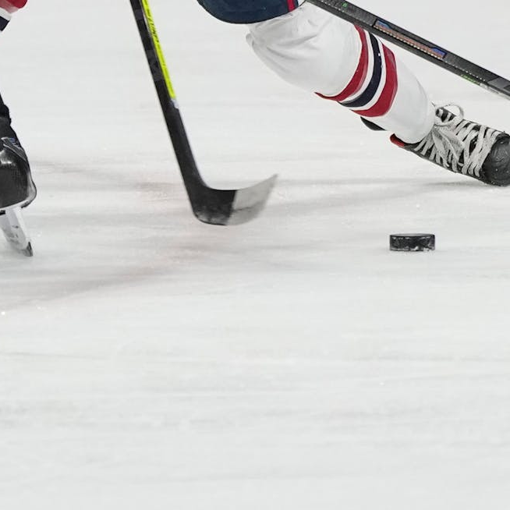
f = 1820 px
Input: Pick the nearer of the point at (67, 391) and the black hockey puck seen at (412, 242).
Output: the point at (67, 391)
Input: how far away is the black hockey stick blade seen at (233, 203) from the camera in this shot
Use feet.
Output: 10.8 feet
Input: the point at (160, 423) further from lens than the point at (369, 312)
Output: no
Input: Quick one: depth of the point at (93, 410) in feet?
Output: 7.9 feet
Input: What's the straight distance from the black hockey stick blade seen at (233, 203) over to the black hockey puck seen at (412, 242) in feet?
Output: 1.2 feet
